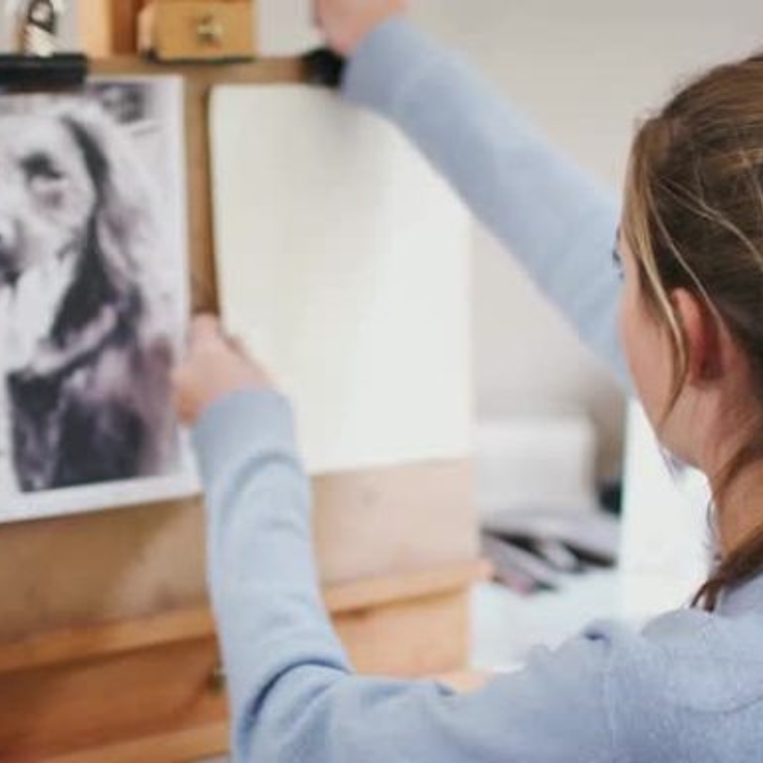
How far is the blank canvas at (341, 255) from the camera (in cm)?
94.3
